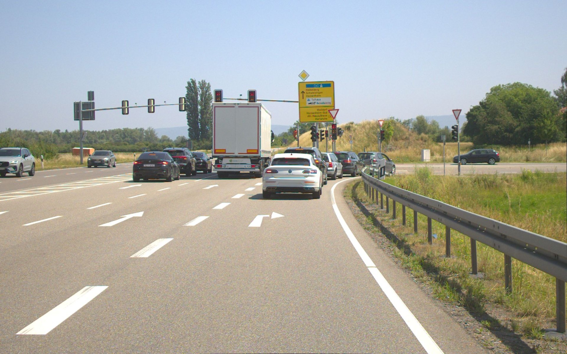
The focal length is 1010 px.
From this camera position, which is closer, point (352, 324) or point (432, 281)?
point (352, 324)

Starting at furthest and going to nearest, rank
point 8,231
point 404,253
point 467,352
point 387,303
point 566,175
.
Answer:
point 566,175
point 8,231
point 404,253
point 387,303
point 467,352

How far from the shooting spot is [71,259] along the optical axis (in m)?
14.0

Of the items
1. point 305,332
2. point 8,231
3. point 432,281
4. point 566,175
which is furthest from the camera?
point 566,175

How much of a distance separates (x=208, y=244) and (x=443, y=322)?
7.71 metres

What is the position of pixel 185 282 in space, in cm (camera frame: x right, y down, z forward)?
(-110, 125, 1165)

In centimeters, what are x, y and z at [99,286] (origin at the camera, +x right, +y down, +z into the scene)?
(-203, 125, 1130)

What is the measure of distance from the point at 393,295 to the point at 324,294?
0.74 meters

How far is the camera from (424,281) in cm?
1189

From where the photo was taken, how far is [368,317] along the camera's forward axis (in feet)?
30.0

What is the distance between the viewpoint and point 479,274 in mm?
12491

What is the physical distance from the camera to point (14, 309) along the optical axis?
9.75m

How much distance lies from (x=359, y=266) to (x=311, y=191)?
700 inches

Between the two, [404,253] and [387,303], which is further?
[404,253]

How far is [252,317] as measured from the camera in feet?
30.4

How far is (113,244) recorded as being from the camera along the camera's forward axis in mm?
16155

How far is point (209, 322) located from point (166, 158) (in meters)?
39.3

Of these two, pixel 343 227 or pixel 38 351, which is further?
pixel 343 227

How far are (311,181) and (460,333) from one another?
72.8 ft

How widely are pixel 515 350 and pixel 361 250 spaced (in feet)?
24.6

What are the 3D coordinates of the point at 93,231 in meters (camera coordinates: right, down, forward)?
(-3.48, 1.07, 18.70)

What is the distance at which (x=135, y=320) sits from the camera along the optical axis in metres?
9.12

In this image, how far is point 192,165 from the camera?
186 feet
